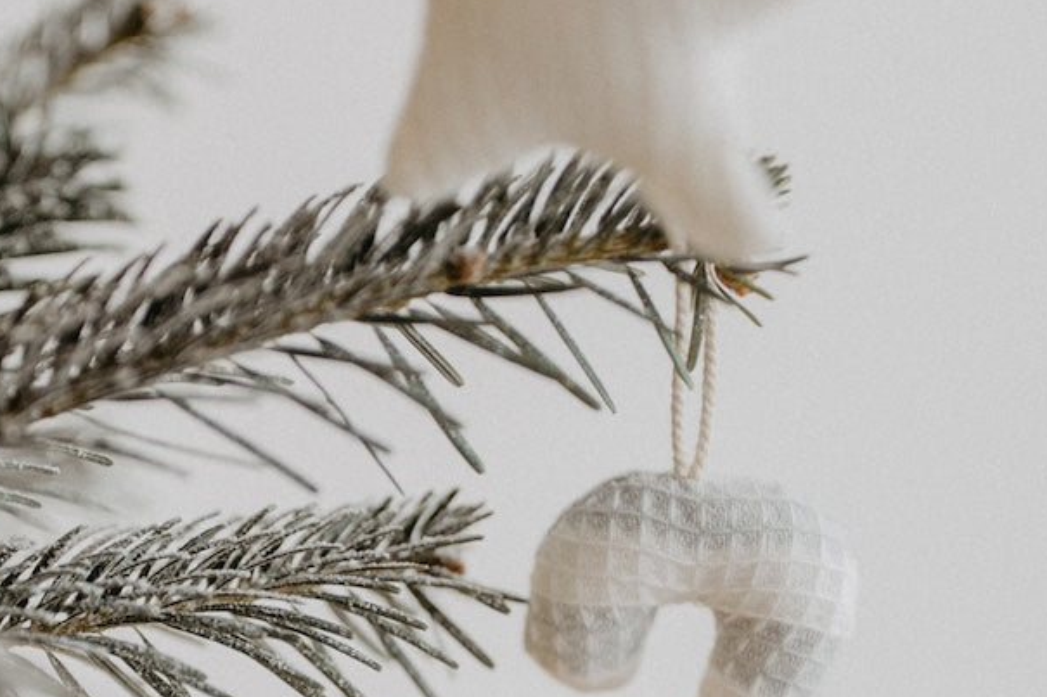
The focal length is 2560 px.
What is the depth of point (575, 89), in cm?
35.5
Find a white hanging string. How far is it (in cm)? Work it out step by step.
Pixel: (705, 386)
Edges: (686, 284), (691, 474)
Size in the image = sqrt((691 - 686)^2 + (474 - 284)^2) = 190 px
Actual size: about 3.4 cm
Distance from the camera = focal length * actual size / size in the image = 2560 * 3.4 / 190 = 45.8 cm
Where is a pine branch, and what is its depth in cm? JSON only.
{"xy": [237, 320], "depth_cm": 38.7}
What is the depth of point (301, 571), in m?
0.412
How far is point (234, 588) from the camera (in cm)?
40.7
